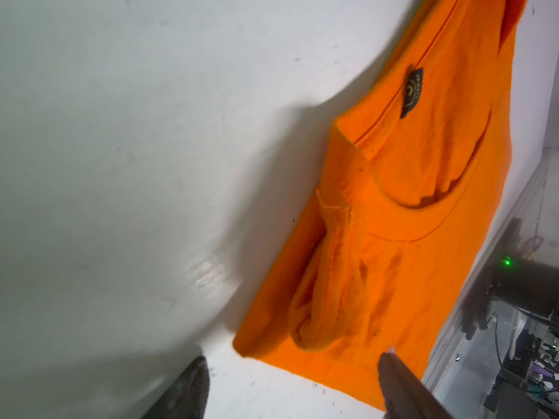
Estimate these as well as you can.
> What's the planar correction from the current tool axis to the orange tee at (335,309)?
0.5 in right; 0.8 in up
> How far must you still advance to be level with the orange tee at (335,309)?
0.2 in
